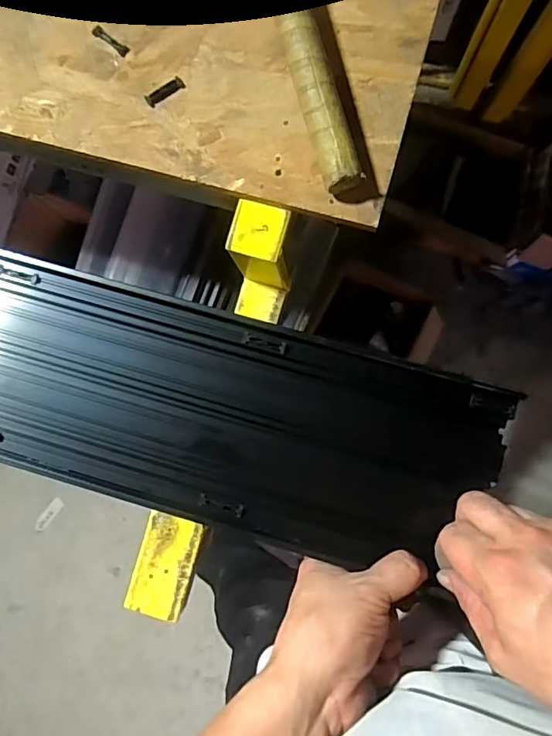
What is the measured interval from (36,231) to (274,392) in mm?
825

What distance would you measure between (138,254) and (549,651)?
28.96 inches

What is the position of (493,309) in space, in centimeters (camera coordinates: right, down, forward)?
(56.3, -15.1, 131.5)

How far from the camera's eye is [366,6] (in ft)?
1.315

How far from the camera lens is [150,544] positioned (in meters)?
0.394

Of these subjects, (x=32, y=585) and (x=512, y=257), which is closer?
(x=512, y=257)

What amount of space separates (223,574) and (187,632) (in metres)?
0.421

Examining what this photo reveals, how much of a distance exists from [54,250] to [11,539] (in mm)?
770

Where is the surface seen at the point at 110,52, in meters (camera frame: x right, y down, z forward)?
(-0.134, -0.255, 0.412)

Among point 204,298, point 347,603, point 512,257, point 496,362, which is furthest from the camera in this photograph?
point 496,362

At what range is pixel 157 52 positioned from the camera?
16.20 inches

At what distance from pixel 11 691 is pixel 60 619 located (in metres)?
0.234

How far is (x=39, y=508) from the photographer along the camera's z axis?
131.1 cm

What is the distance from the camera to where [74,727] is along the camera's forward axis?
1293mm

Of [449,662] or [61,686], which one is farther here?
[61,686]

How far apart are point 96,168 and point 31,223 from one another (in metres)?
0.635

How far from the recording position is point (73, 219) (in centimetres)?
105.1

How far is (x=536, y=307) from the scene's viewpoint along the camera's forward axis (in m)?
1.289

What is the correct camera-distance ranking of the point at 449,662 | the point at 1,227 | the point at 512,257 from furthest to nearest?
the point at 512,257 > the point at 1,227 > the point at 449,662

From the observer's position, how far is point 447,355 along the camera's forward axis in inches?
51.88

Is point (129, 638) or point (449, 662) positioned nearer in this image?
point (449, 662)

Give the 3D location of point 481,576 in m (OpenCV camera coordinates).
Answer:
(0.114, 0.116, 0.282)

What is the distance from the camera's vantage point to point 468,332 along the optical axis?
4.302ft
